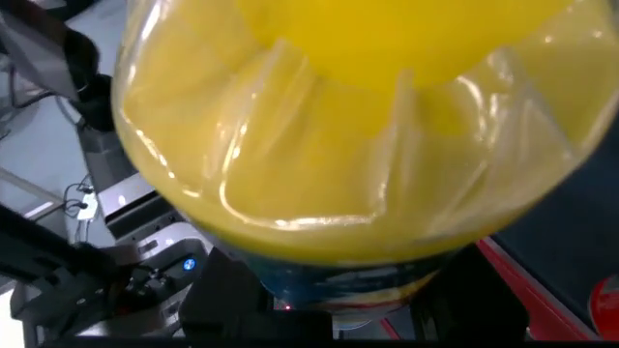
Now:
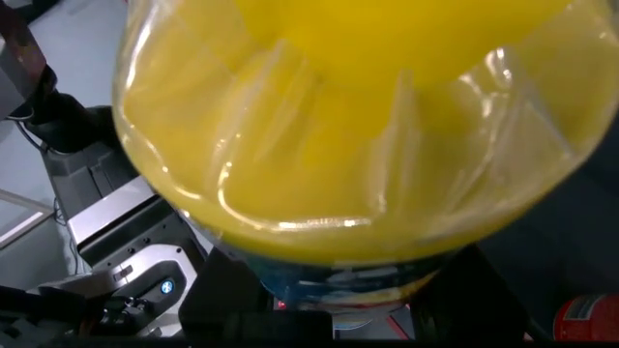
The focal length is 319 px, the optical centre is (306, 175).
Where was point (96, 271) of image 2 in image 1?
[120, 244]
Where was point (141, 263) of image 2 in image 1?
[166, 239]
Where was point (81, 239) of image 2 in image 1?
[110, 212]
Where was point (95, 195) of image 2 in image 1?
[125, 172]
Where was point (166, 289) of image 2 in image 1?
[188, 266]
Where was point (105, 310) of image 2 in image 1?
[131, 279]
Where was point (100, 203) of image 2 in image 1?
[129, 180]
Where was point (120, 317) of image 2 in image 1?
[142, 289]
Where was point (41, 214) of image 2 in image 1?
[51, 203]
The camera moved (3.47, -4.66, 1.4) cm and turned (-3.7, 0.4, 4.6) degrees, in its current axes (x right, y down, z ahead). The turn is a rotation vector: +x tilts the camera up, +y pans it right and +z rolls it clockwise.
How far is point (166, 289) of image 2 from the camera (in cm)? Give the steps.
Match in image 1: (188, 266)
Lens distortion: small
Without the rotation = (188, 266) rotated by (3.7, -0.4, -4.6) degrees = (194, 253)
Parallax in y = 253 − 289 = -36 px
Pixels from centre = 253 − 175 = 78 px
Depth = (focal length × move down − pixels from centre × move ahead) / parallax = (319 × (-4.66) − 78 × 1.4) / (-36) = (-1486.54 − 109.2) / (-36) = -1595.74 / (-36) = 44.3 cm
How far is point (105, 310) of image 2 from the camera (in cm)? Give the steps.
Match in image 1: (131, 279)
Lens distortion: small
Without the rotation = (131, 279) rotated by (3.7, -0.4, -4.6) degrees = (140, 270)
Parallax in y = 270 − 310 = -40 px
Pixels from centre = 270 − 175 = 95 px
Depth = (focal length × move down − pixels from centre × move ahead) / parallax = (319 × (-4.66) − 95 × 1.4) / (-40) = (-1486.54 − 133) / (-40) = -1619.54 / (-40) = 40.5 cm
